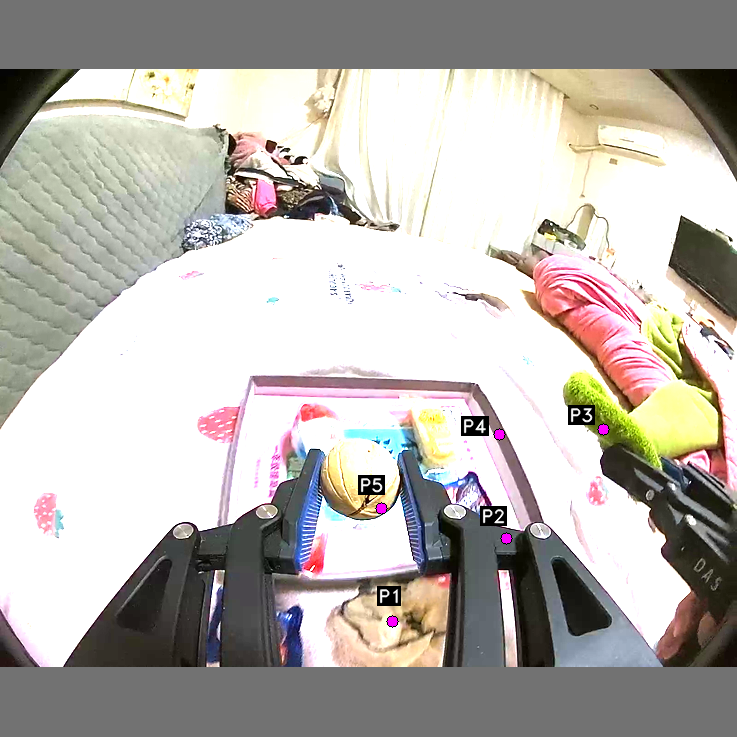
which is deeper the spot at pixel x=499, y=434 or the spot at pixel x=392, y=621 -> the spot at pixel x=499, y=434
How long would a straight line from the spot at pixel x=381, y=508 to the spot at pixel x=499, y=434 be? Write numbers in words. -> eleven inches
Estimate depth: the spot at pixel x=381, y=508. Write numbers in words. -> four inches
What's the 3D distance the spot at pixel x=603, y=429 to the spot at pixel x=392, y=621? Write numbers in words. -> seven inches
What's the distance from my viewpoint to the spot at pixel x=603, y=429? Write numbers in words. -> four inches
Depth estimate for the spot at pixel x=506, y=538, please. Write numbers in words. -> three inches
